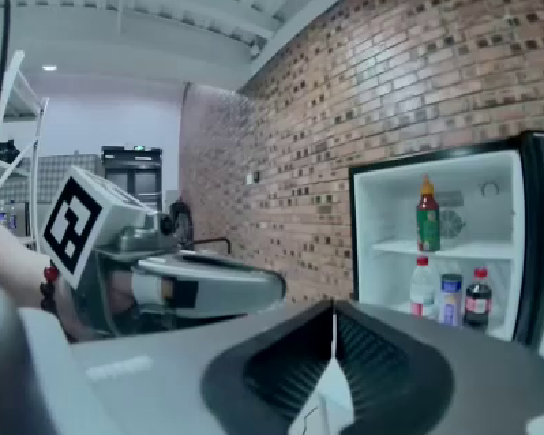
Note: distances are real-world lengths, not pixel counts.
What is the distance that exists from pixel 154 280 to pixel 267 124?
1714mm

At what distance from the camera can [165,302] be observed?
13.7 centimetres

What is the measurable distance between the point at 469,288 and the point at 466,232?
17.5cm

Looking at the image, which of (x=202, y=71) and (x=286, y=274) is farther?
(x=202, y=71)

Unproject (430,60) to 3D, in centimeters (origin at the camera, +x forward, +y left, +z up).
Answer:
(52.6, -59.0, 64.3)

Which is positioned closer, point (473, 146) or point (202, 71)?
point (473, 146)

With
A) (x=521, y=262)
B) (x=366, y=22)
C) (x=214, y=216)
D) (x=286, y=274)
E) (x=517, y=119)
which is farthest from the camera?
(x=214, y=216)

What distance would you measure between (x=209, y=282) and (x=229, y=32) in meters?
2.457

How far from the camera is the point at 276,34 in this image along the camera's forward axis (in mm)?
1489

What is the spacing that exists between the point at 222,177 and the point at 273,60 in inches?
62.09

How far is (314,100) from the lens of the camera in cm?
114.5

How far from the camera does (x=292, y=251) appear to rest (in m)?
1.478

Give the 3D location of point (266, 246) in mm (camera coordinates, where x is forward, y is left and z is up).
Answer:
(1815, 51, -247)

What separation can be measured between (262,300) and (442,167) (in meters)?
0.424

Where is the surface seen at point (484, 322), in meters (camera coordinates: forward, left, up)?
(0.270, -0.442, -0.251)

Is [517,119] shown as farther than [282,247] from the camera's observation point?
No

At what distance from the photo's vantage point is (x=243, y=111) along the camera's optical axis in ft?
6.883

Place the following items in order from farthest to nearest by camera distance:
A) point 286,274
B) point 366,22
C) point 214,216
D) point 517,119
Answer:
point 214,216 → point 286,274 → point 366,22 → point 517,119

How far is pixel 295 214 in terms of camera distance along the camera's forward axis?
1.404 metres

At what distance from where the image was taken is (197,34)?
1600 mm

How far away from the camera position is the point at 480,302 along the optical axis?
0.273 meters

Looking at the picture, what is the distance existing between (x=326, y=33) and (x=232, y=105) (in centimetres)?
163.4

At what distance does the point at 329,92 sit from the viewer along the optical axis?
40.58 inches
